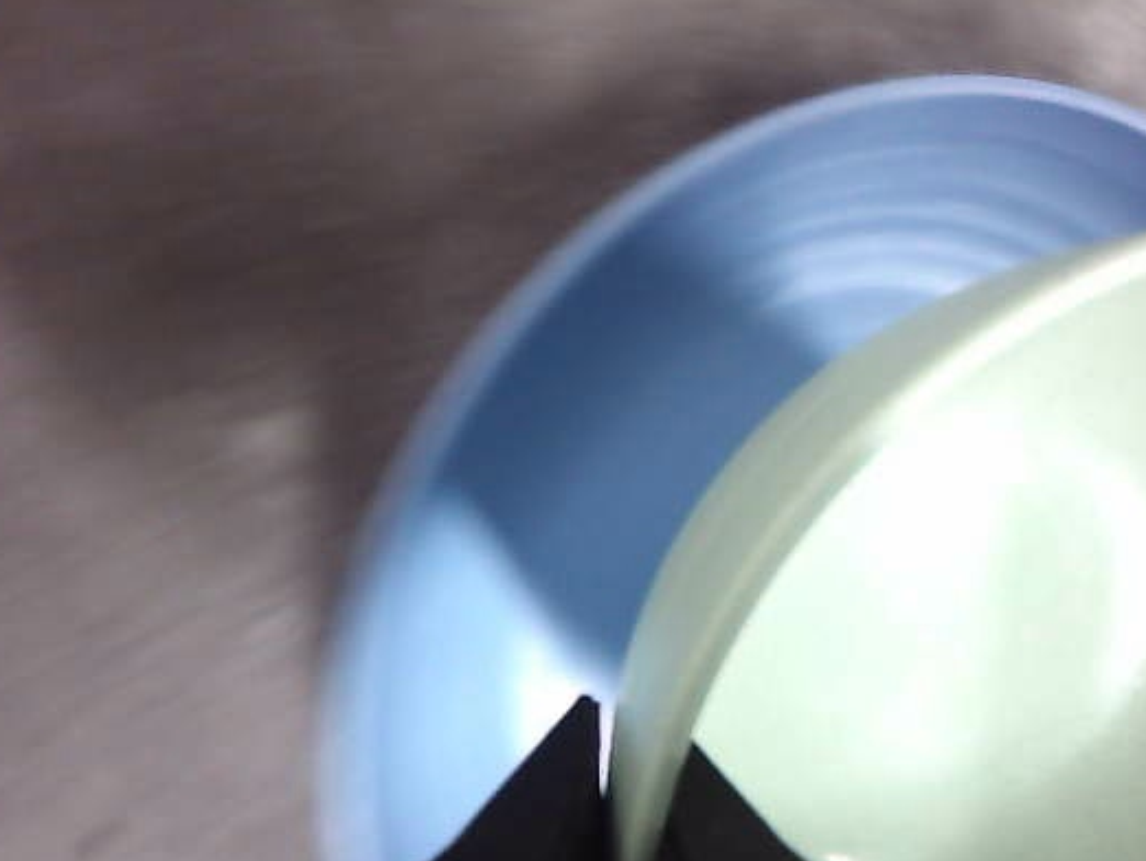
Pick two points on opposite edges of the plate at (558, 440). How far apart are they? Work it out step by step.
True span ≈ 16.0 cm
Edges: (323, 689), (1078, 93)
Span in the image = √((1078 - 323)² + (689 - 93)²) = 962 px
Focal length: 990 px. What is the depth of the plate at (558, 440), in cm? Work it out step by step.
Depth = focal length × true span / span in the image = 990 × 16.0 / 962 = 16.5 cm
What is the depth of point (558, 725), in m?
0.112
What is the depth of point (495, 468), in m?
0.159
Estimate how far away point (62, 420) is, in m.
0.151
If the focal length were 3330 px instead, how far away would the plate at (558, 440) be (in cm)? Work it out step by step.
Depth = focal length × true span / span in the image = 3330 × 16.0 / 962 = 55.4 cm
